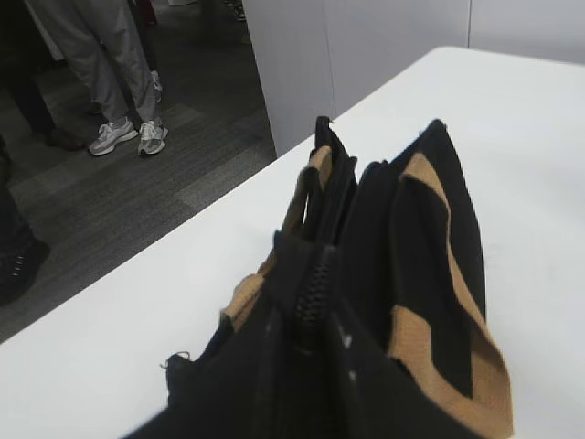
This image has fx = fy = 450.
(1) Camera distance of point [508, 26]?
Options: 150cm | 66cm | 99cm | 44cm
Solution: 66cm
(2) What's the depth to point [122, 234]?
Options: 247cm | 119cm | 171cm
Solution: 171cm
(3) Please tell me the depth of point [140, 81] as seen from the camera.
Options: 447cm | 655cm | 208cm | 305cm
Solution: 208cm
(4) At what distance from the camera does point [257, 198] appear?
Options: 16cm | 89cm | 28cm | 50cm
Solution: 50cm
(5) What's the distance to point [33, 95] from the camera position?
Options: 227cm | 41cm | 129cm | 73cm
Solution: 227cm
